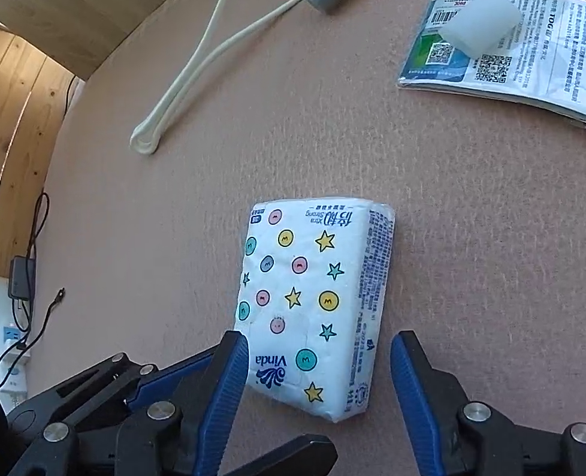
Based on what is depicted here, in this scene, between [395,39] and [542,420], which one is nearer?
[542,420]

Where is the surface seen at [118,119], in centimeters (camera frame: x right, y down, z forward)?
(-19.5, -13.1, 36.3)

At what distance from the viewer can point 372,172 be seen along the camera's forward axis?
148 mm

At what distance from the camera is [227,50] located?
24.7cm

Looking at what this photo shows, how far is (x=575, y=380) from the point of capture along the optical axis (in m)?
0.084

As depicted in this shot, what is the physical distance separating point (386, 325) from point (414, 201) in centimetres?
4.7

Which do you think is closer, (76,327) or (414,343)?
(414,343)

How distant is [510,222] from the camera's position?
0.109m

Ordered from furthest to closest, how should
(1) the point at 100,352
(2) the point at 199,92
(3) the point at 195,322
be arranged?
(1) the point at 100,352 → (2) the point at 199,92 → (3) the point at 195,322

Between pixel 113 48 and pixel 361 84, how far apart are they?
0.505 m

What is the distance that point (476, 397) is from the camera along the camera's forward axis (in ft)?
0.338

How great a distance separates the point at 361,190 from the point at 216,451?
111 millimetres

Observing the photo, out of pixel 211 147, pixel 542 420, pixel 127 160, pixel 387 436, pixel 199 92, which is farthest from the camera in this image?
pixel 127 160

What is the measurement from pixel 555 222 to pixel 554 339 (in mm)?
38

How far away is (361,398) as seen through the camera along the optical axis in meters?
0.120

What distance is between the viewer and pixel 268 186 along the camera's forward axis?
0.184 meters

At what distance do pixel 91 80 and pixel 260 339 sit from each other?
0.604 metres

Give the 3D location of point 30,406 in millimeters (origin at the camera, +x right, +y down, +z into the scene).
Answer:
(-125, 78, 128)

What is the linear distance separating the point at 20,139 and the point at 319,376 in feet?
2.289

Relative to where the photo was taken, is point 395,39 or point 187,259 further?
point 187,259

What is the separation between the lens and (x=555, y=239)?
0.098m

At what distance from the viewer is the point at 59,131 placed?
0.589m

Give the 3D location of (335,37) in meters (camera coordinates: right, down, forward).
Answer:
(0.022, -0.109, 0.180)
